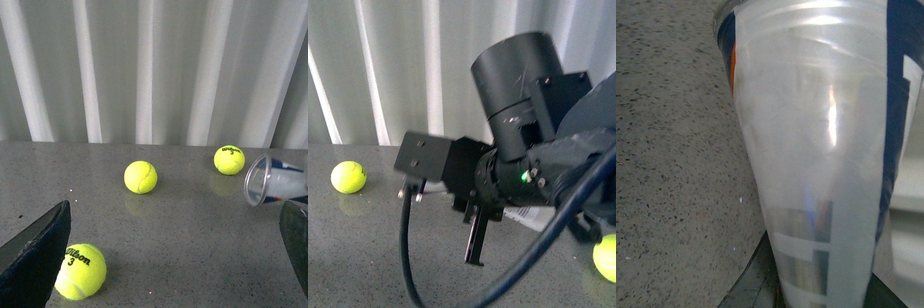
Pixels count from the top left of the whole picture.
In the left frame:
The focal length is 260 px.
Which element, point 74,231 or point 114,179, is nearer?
point 74,231

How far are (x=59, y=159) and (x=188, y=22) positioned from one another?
1.425 ft

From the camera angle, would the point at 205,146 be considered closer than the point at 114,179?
No

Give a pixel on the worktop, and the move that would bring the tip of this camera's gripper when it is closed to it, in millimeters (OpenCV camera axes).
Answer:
(188, 244), offset (50, 126, 320)

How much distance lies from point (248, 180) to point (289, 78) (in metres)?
0.381

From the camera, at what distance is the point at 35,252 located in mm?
73

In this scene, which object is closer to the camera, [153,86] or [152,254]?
[152,254]

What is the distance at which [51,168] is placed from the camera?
587 mm

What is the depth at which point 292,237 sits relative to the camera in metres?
0.092

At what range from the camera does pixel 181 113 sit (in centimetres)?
68.8

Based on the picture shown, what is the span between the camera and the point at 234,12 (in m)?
0.546

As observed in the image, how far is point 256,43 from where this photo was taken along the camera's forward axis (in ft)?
1.962

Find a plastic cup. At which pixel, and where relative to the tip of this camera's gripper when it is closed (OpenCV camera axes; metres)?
(265, 181), offset (0.136, 0.013, 0.227)

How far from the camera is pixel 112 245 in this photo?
1.340 ft

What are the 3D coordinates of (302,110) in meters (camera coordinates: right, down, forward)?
(0.389, -0.114, 0.678)

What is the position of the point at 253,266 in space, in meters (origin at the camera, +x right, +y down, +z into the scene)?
(0.152, 0.172, 0.389)

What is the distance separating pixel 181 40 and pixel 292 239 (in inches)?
22.64

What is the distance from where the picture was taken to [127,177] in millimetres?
502

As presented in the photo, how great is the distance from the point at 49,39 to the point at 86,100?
0.157 meters
